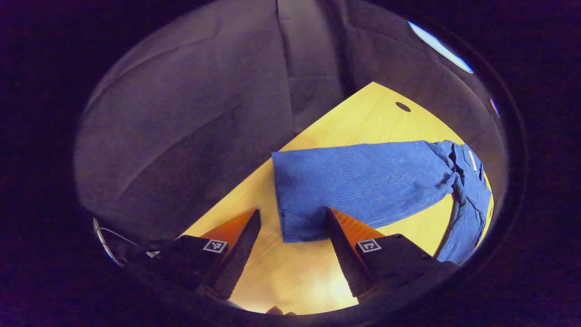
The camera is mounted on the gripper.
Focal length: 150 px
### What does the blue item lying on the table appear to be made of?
Woven fabric

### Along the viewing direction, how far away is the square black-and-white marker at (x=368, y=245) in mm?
66 mm

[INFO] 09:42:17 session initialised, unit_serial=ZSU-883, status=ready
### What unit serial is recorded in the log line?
ZSU-883

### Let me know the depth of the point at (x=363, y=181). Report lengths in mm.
173 mm

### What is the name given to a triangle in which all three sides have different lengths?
Such a triangle is called a scalene triangle.

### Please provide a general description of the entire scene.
A blue garment lies spread across a yellow tabletop, with part of it near the right edge of the view. Two orange and black gripper fingers extend into the foreground, and a dark grey backdrop appears behind the table. The view is rounded and dark at its borders.

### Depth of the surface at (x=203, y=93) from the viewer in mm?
363 mm

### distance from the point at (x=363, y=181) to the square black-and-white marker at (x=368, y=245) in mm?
121 mm

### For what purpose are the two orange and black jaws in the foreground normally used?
Grasping and holding objects

